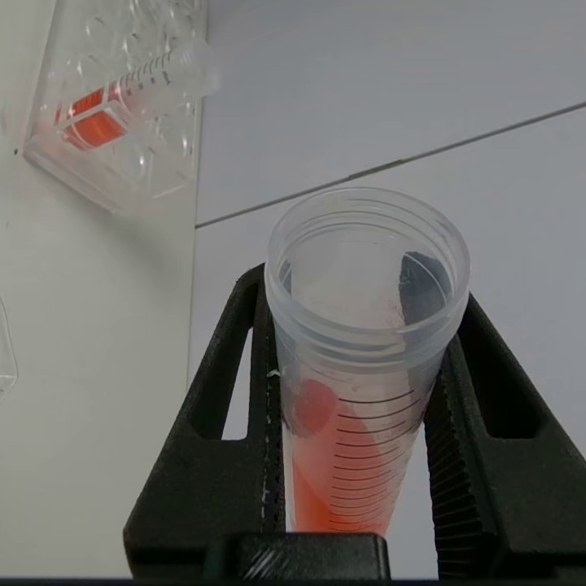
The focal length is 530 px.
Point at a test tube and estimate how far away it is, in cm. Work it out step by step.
Position in the image: (173, 80)
Edge pixels: (65, 135), (212, 60)
Size in pixels = √((212 − 65)² + (135 − 60)²) = 165 px
Actual size ≈ 10.0 cm
Distance from the camera = focal length × actual size ÷ size in pixels = 530 × 10.0 ÷ 165 = 32.1 cm
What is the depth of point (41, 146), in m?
0.326
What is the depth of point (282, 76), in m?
0.516
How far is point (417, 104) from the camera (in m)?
0.429
